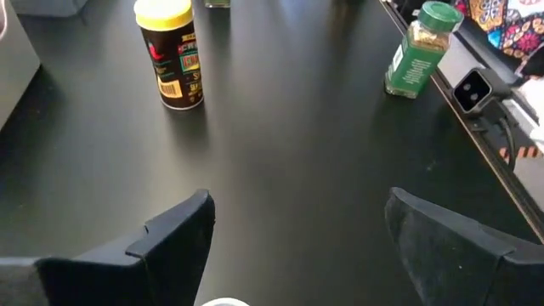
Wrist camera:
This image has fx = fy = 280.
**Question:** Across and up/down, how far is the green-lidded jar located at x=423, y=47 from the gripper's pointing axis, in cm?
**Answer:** right by 15.7 centimeters, up by 6.7 centimeters

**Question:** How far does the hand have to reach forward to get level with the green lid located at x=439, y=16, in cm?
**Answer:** 22.2 centimeters

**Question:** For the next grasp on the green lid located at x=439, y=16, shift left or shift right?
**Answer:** right

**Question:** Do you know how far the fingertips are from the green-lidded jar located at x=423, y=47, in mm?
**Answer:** 291 millimeters

